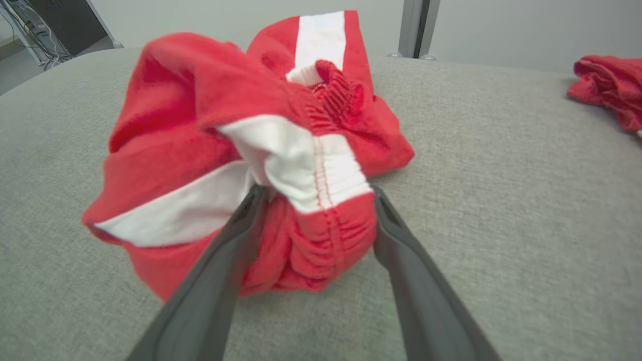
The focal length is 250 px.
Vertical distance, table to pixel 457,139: 0 cm.
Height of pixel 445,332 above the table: 5 cm.
